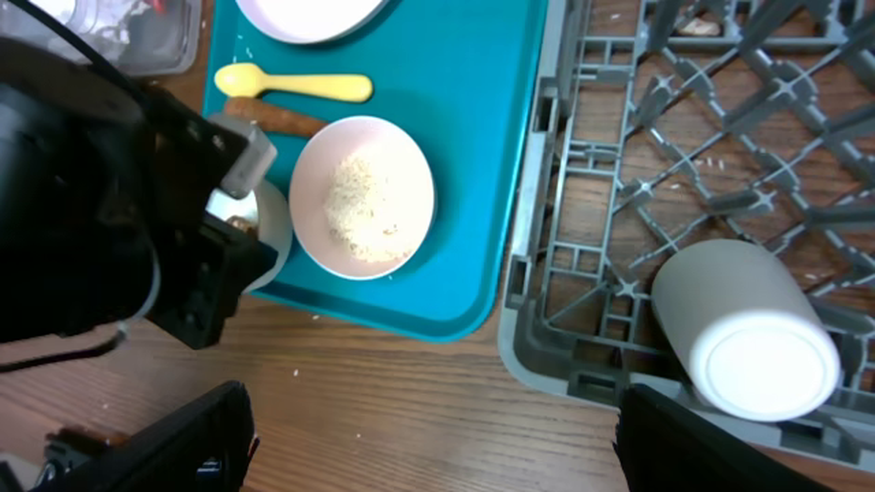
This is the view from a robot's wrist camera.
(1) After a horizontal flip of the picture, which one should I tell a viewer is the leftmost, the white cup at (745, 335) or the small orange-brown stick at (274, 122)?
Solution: the white cup
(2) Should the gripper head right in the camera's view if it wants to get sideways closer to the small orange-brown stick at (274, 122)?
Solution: no
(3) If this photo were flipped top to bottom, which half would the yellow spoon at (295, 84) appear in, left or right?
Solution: left
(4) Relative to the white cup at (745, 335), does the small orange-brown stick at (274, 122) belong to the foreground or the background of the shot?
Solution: the background
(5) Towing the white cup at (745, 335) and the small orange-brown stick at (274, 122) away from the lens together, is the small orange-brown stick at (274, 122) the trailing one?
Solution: no
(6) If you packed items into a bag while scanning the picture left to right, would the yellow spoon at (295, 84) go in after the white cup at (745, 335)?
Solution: no
